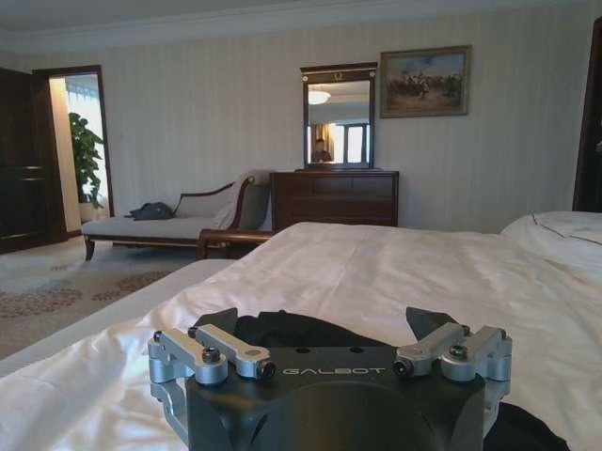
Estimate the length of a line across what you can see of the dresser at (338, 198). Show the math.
Physical size: about 108.4 cm
Opposite edges: (272, 201), (397, 196)
Size in the image = sqrt((397 - 272)^2 + (201 - 196)^2) = 125 px
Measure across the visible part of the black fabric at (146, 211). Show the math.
Physical size: about 43.0 cm
Opposite edges: (130, 212), (171, 210)
Size in the image = sqrt((171 - 130)^2 + (212 - 210)^2) = 41 px
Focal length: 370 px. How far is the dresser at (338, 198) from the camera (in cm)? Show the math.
Distance from the camera = focal length * physical size / size in the image = 370 * 108.4 / 125 = 320.9 cm
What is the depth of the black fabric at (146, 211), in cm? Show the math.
Distance from the camera = focal length * physical size / size in the image = 370 * 43.0 / 41 = 388.0 cm
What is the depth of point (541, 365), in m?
0.571
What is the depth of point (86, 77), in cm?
414.6
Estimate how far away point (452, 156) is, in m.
3.319
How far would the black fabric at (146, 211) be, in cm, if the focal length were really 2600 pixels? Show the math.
Distance from the camera = focal length * physical size / size in the image = 2600 * 43.0 / 41 = 2726.8 cm
